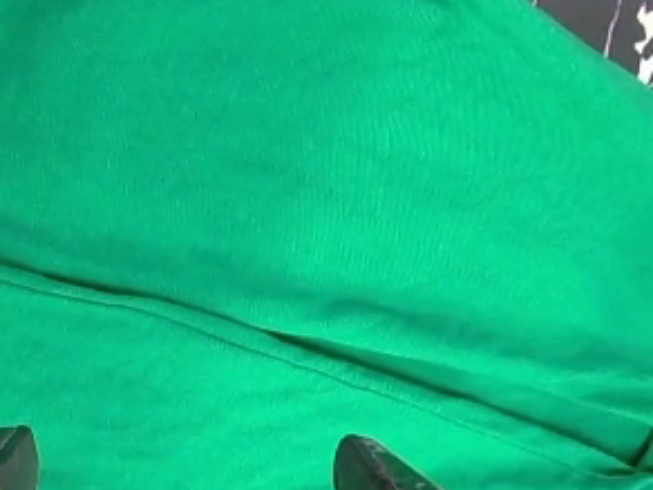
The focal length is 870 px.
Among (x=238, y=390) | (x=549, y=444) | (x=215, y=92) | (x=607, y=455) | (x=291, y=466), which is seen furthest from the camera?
(x=607, y=455)

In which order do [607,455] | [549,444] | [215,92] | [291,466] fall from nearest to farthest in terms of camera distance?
1. [215,92]
2. [291,466]
3. [549,444]
4. [607,455]

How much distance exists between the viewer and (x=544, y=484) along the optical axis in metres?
0.364

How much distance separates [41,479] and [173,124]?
0.108m

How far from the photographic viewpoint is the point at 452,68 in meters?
0.279

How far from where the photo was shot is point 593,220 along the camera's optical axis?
333mm

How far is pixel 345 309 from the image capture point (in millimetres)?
283

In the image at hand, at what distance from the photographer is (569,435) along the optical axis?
0.370 metres

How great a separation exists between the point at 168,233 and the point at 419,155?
86 millimetres

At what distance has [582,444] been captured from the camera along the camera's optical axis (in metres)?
0.372

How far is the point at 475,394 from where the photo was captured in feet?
1.087

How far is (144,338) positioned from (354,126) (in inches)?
3.45

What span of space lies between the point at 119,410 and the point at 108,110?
8.7 centimetres

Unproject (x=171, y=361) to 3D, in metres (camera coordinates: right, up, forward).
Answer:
(-0.046, -0.034, 0.253)

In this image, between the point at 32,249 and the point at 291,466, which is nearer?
the point at 32,249

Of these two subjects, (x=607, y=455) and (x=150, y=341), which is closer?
(x=150, y=341)

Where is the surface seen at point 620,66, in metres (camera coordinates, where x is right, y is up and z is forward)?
(0.100, 0.061, 0.326)

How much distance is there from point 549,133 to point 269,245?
0.108 meters

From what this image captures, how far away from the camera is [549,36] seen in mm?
294

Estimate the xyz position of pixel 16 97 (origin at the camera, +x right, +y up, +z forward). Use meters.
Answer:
(-0.075, 0.036, 0.209)

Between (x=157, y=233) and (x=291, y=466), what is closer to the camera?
(x=157, y=233)

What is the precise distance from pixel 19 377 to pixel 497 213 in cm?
16.7

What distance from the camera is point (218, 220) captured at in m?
0.249
